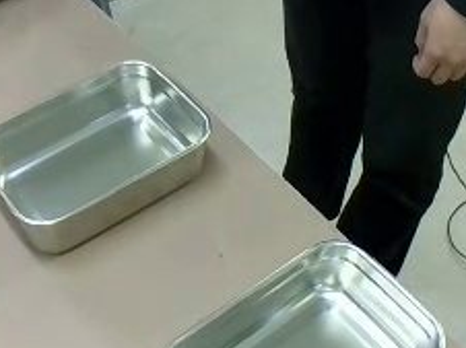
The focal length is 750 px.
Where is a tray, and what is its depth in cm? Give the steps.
Location: (112, 145)
Edge pixels: (4, 203), (193, 101)
Size in the image = sqrt((193 - 4)^2 + (203 - 101)^2) = 215 px
True size ≈ 18.9 cm
Depth = focal length * true size / size in the image = 750 * 18.9 / 215 = 65.9 cm
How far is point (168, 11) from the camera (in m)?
2.263
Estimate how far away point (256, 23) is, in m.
2.224
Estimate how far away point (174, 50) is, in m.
2.146
